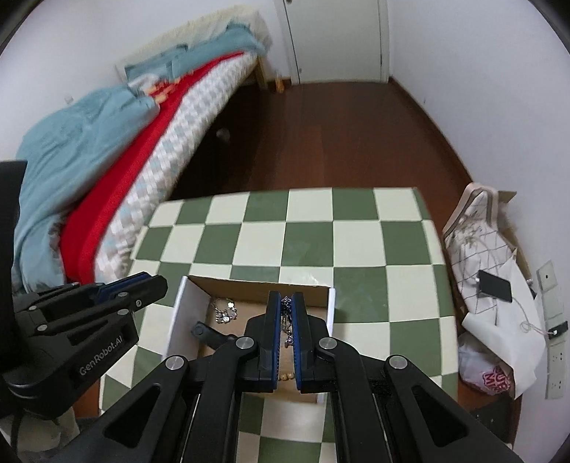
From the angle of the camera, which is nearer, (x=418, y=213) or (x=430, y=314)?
(x=430, y=314)

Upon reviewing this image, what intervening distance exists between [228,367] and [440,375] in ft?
0.934

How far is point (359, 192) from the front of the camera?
37.3 cm

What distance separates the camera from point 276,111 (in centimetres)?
151.2

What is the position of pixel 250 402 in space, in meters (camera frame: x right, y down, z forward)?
(-0.043, 0.209, 0.219)

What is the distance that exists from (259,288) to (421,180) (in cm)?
102.2

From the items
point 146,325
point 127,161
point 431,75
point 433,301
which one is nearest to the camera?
point 433,301

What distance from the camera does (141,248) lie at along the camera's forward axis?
1.284ft

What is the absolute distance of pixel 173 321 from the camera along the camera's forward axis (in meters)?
0.223

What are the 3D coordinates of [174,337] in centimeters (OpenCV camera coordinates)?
(-12.8, 12.1, 21.8)

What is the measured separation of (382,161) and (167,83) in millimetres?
1547

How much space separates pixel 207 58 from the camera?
121.4 centimetres

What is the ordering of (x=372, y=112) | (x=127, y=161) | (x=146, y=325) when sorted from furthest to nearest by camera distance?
1. (x=372, y=112)
2. (x=127, y=161)
3. (x=146, y=325)

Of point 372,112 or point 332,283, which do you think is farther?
point 372,112

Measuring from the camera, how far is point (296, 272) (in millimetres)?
311

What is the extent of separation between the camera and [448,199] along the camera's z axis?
85.2 cm

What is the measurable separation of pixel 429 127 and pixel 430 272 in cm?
134.3

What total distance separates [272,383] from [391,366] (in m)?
0.038

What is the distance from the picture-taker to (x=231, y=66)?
1043 mm

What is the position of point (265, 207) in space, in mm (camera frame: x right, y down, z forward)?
(-33, -40, 388)

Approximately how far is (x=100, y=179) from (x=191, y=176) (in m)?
0.723

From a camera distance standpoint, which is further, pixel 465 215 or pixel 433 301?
pixel 465 215

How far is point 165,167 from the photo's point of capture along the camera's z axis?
0.558m
